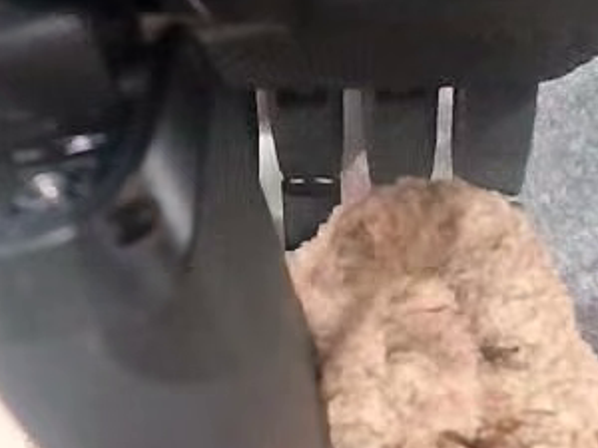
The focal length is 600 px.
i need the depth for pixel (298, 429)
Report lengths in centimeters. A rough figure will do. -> roughly 8cm
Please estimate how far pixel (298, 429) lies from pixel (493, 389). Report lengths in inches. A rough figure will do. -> roughly 1in
